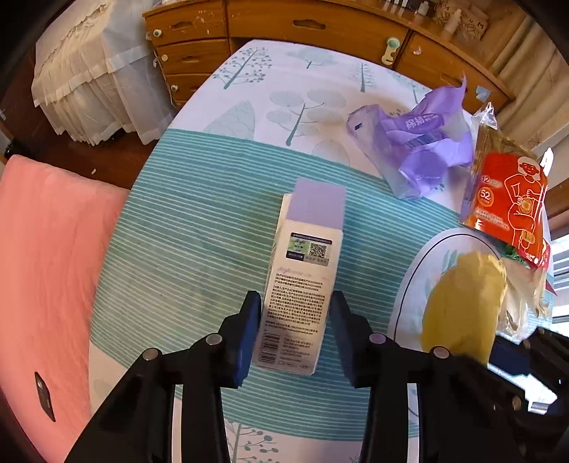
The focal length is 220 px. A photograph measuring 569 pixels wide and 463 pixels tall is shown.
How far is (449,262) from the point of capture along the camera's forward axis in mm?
166

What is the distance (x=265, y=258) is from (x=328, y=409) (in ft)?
0.424

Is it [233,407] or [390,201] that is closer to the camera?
[233,407]

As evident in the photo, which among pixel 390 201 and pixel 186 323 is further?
pixel 390 201

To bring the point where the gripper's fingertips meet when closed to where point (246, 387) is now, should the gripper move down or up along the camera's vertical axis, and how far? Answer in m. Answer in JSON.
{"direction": "down", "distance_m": 0.072}

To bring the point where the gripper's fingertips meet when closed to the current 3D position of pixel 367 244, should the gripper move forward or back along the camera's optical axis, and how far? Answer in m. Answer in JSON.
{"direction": "forward", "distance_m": 0.036}

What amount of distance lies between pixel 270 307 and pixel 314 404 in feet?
0.298

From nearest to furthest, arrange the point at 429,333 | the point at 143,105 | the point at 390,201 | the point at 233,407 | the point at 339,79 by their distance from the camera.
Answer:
the point at 429,333, the point at 233,407, the point at 390,201, the point at 339,79, the point at 143,105

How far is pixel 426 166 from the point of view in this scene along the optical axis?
14.3 centimetres

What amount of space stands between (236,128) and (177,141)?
64 millimetres

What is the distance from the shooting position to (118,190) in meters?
0.333

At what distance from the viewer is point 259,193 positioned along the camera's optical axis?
0.565 feet

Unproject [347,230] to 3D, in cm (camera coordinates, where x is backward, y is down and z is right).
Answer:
(-16.8, -1.0, 4.4)

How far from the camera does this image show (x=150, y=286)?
0.148 meters

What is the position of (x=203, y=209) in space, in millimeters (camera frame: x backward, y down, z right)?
(-167, -27, -72)

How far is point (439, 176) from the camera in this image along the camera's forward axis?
15.3cm

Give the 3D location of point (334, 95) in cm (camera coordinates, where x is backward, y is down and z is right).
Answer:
(-21.1, -17.3, 5.0)

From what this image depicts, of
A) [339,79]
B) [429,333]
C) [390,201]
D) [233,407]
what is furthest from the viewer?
[339,79]

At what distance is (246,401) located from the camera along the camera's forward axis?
13.0 centimetres

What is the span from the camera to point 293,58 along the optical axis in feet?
0.765

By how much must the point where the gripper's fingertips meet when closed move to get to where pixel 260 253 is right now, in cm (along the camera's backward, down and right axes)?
(-3.0, -2.8, -2.3)

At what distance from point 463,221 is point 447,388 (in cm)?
19.4

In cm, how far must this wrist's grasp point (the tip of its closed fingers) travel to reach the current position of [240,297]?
4.2

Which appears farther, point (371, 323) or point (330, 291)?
point (371, 323)

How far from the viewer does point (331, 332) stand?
14.9 cm

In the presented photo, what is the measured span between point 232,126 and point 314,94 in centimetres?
10.4

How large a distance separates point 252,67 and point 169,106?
37.66 inches
